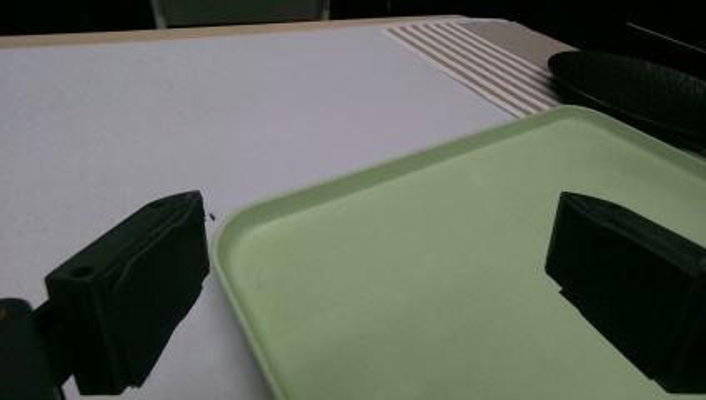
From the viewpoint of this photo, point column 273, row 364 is 15.1 cm away.
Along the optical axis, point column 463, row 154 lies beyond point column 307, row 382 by 14.1 cm.
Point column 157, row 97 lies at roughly 30.9 cm from the camera.
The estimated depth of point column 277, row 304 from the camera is 17.3 cm.
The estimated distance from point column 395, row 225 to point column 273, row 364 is 10.6 cm.
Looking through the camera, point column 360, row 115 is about 32.5 cm away.
